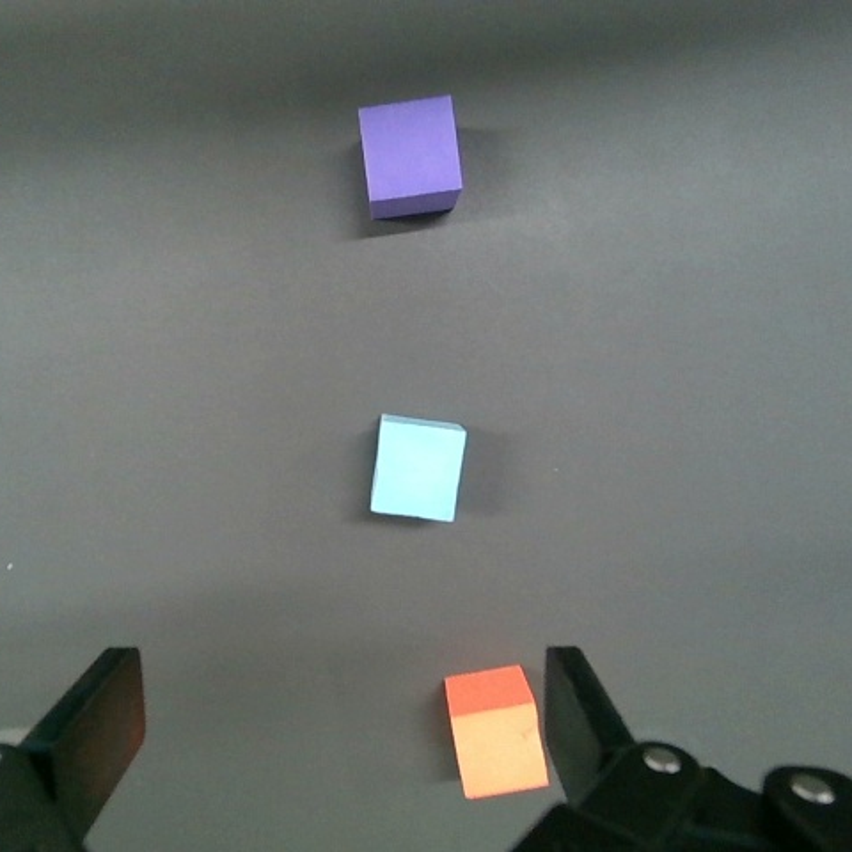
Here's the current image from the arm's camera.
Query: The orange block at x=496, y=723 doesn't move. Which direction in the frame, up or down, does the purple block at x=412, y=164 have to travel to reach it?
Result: down
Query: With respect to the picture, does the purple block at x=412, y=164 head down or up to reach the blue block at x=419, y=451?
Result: down
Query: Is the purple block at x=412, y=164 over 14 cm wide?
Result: no
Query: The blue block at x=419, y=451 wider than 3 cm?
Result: yes
